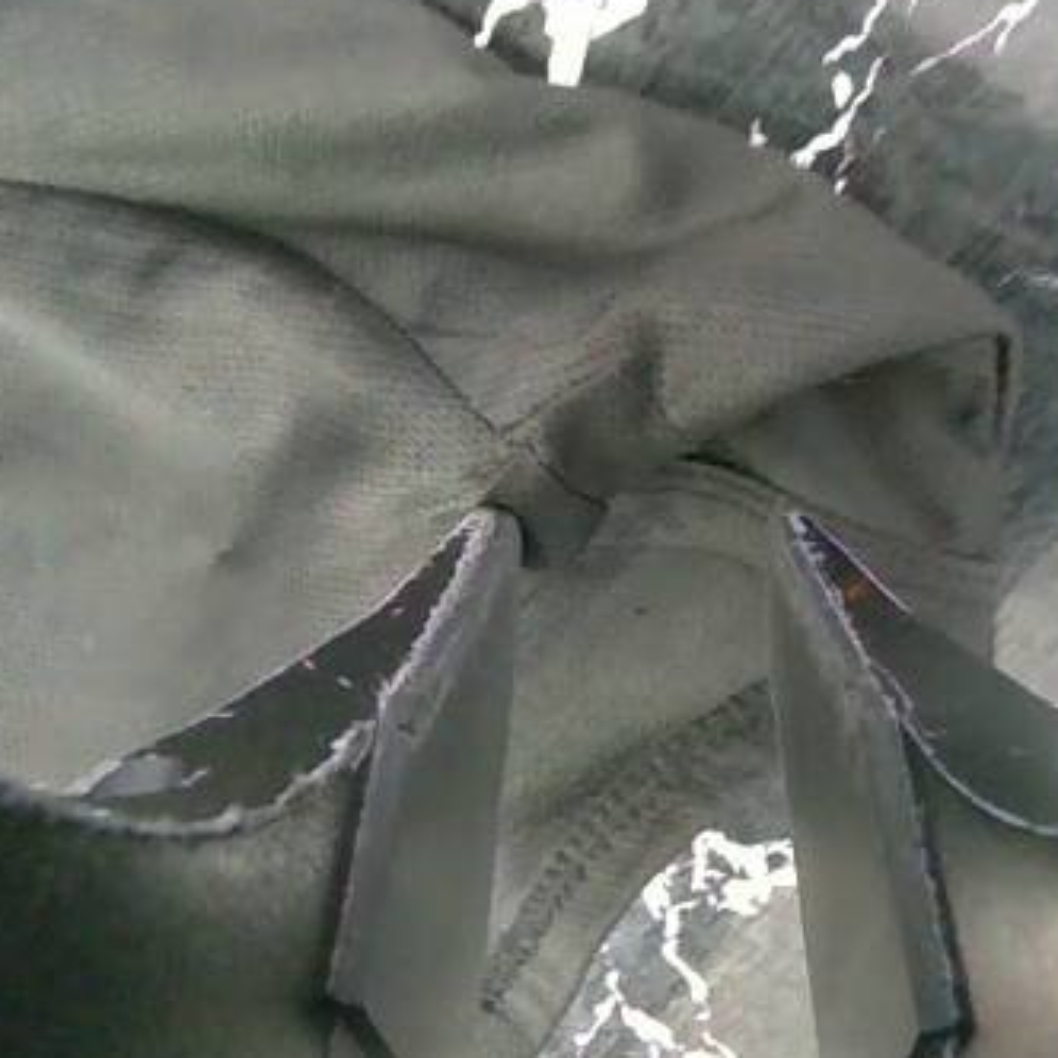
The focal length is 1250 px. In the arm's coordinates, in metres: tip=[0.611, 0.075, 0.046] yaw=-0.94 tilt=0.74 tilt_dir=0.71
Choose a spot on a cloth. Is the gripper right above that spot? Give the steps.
Cloth: at (106, 275)
Going straight down, the gripper lands at: (651, 502)
Gap right in the picture ≈ -0.078 m
Gap up in the picture ≈ 0.030 m
Picture right, in the arm's axes = (cos(yaw), sin(yaw)) = (cos(-0.94), sin(-0.94)) = (0.590, -0.808)
Picture up, in the arm's axes = (-sin(yaw), cos(yaw)) = (0.808, 0.590)
Move = gap right · picture right + gap up · picture up = -0.078 · (0.590, -0.808) + 0.030 · (0.808, 0.590) = (-0.022, 0.081) m
Target = tip + move = (0.611, 0.075) + (-0.022, 0.081) = (0.589, 0.156) m
Distance to move = √((-0.022)² + 0.081²) = 0.084 m
Lined up (within 0.02 m)? 0.084 ≥ 0.02, so no
